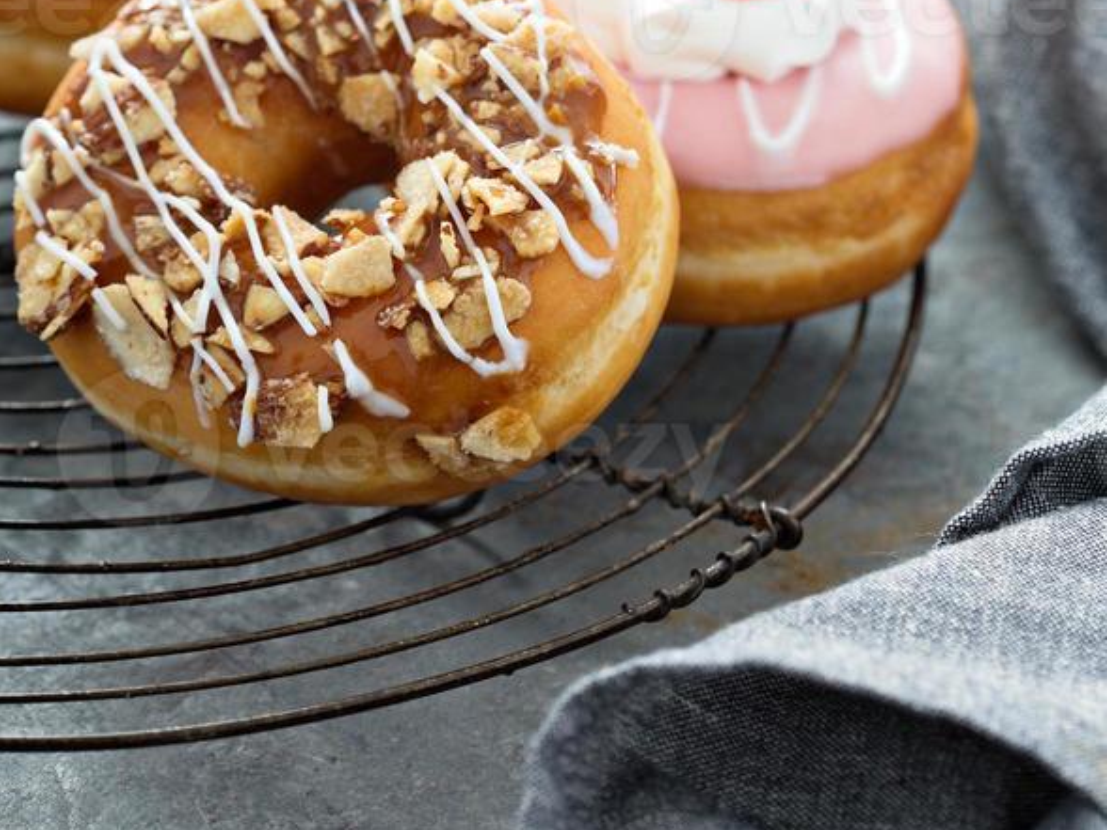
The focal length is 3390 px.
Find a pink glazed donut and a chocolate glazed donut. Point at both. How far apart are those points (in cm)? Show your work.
Pink glazed donut: pixel (763, 79), depth ~ 54.7 cm
Chocolate glazed donut: pixel (317, 288), depth ~ 50.3 cm
Offset in the image plane ~ 7.6 cm
Depth offset = 54.7 - 50.3 = 4.4 cm
Distance = sqrt(offset in the image plane**2 + depth offset**2) = sqrt(7.6**2 + 4.4**2) = 8.8 cm
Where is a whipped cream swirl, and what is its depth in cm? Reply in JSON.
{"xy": [691, 12], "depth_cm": 54.5}
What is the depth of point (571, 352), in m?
0.506
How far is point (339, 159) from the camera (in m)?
0.545
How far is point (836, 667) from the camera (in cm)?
45.2
